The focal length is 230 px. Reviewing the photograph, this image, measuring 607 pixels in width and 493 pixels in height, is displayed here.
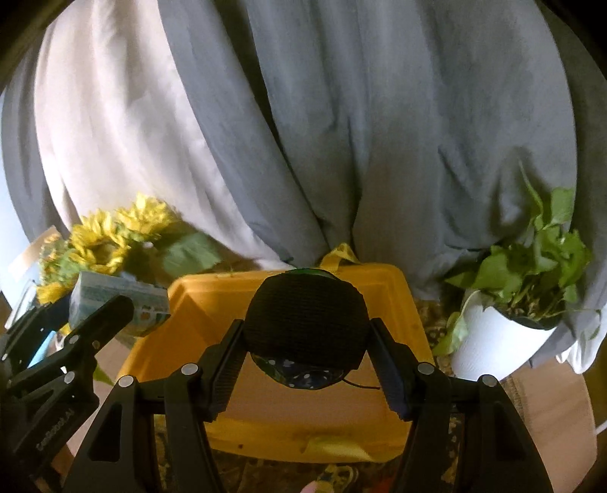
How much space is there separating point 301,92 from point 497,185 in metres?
0.27

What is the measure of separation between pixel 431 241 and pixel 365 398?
230 mm

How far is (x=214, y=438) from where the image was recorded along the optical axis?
21.6 cm

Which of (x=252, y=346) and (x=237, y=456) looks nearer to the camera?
(x=252, y=346)

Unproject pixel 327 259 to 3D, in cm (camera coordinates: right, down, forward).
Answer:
(2.3, -0.1, 26.3)

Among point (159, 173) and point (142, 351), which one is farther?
point (159, 173)

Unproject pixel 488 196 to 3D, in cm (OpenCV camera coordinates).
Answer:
(24.9, -8.9, 24.2)

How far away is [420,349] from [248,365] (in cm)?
25.2

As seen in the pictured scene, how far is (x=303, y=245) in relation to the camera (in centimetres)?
34.4

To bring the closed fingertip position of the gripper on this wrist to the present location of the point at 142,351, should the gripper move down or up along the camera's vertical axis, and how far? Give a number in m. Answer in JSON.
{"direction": "down", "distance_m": 0.062}

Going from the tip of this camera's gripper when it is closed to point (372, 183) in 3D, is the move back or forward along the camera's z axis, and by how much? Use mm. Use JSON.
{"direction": "forward", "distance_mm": 109}

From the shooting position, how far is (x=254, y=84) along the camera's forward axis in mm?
214

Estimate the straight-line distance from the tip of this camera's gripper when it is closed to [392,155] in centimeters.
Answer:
18.3

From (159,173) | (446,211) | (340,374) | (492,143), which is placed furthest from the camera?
(446,211)

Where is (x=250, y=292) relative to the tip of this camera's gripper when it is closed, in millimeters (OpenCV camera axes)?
(-71, 2, 153)

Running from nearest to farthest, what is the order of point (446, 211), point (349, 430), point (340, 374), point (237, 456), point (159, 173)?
point (340, 374), point (349, 430), point (237, 456), point (159, 173), point (446, 211)

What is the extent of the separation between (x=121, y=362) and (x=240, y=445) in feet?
1.05

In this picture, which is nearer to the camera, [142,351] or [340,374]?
[340,374]

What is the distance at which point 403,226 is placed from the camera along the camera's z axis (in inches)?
10.53

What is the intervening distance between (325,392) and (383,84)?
0.36 meters

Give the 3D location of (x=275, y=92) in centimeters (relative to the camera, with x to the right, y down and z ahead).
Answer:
(-3.6, -19.3, 21.4)

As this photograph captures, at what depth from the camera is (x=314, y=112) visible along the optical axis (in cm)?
22.8

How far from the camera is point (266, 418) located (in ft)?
0.82

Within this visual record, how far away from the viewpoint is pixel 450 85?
193mm

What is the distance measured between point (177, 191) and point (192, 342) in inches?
8.92

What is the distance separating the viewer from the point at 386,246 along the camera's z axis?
29.4cm

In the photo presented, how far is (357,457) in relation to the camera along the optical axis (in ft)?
0.34
